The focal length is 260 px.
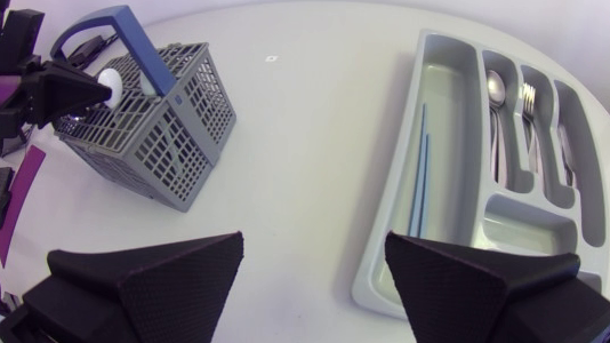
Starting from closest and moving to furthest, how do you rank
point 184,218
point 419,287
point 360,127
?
point 419,287
point 184,218
point 360,127

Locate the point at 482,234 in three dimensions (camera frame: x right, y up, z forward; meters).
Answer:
(0.142, -0.051, 0.169)

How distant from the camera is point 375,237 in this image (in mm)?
189

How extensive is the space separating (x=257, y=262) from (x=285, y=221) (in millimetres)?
48

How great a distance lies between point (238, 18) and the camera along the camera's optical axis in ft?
1.722

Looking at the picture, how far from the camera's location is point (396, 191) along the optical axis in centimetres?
20.3

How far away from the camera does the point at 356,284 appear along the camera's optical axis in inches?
6.95

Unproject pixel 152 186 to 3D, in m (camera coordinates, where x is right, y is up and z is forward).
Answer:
(-0.149, -0.015, 0.222)

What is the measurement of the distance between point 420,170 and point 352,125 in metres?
0.098

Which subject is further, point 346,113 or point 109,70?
point 346,113

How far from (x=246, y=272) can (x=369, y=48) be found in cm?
36.9

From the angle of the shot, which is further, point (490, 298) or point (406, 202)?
point (406, 202)

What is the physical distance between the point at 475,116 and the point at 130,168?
1.158ft

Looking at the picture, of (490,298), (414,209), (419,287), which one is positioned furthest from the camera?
(414,209)

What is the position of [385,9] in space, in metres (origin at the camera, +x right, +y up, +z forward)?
(0.169, 0.349, 0.462)

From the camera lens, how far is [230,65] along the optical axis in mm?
410

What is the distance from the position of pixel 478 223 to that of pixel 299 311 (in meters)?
0.167

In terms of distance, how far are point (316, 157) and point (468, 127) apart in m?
0.181

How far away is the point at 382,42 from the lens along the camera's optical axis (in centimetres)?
38.8

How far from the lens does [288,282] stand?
216mm

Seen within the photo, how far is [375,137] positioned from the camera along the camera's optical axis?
11.23 inches

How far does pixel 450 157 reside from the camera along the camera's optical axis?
256 mm

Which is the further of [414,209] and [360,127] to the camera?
[360,127]
